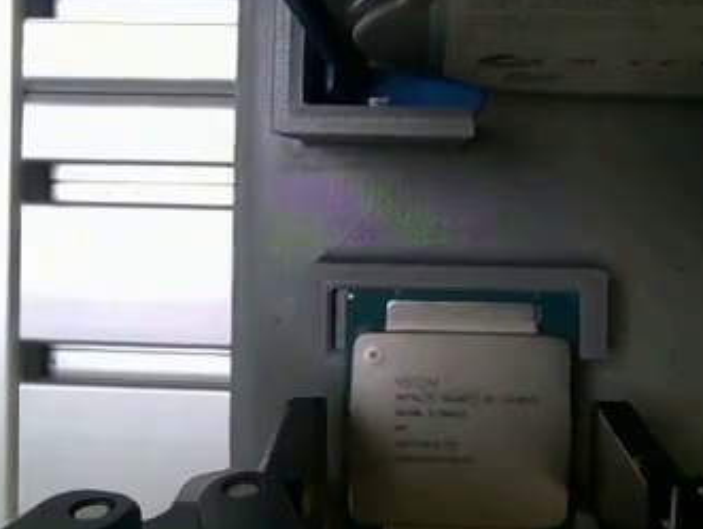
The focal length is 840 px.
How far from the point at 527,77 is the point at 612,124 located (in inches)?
1.46

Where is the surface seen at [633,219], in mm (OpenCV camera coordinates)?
(56, -9, 164)

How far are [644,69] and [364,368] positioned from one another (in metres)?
0.074

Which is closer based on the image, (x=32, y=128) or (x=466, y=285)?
(x=466, y=285)

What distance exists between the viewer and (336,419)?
0.168 m

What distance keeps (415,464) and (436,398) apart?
0.013 metres

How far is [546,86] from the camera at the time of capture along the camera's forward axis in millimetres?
141

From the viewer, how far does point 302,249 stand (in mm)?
170

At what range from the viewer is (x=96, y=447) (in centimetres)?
18.6

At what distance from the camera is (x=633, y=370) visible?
0.551 feet

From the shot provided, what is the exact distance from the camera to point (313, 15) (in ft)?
0.332

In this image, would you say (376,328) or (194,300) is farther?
(194,300)

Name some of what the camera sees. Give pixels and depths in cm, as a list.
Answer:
- cpu [459, 430]: 15.7 cm

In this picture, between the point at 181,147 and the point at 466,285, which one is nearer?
the point at 466,285

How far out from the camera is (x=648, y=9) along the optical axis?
0.086 metres

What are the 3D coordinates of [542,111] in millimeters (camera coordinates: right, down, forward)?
(38, -30, 163)

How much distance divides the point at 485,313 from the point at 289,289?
0.131 feet

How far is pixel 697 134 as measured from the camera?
0.161 meters
